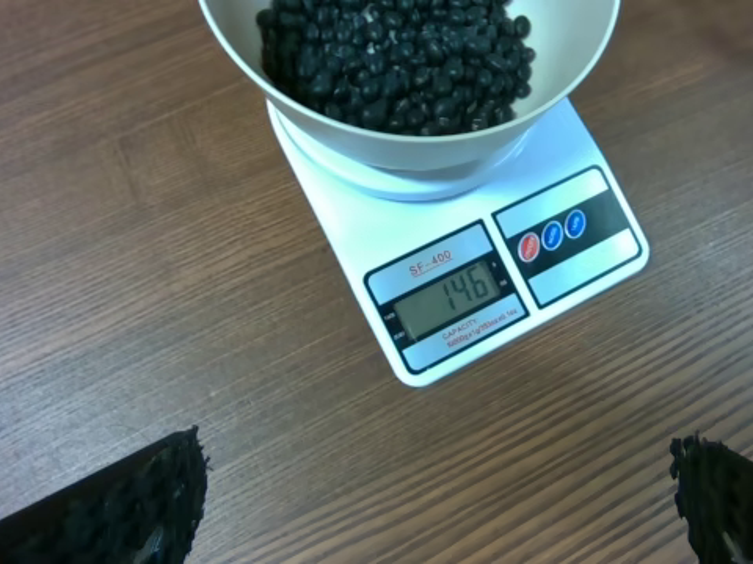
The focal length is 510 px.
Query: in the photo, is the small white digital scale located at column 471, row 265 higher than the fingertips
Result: Yes.
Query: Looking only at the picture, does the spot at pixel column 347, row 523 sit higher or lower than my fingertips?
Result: In the picture, the spot at pixel column 347, row 523 appears lower than the fingertips.
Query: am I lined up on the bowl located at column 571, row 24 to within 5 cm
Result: No.
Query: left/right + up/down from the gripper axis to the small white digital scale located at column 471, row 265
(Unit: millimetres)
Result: Move the gripper 9 mm to the right and 33 mm down.
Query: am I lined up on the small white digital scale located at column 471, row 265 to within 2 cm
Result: No.
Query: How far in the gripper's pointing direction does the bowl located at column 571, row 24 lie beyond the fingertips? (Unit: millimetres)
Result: About 191 mm, forward only.
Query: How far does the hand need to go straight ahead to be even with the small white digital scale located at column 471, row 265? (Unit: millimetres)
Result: Close to 164 mm.
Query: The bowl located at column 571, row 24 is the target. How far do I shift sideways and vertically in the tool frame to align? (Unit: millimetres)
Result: The alignment correction needed for the bowl located at column 571, row 24 in the gripper's frame is 55 mm to the right and 77 mm up.
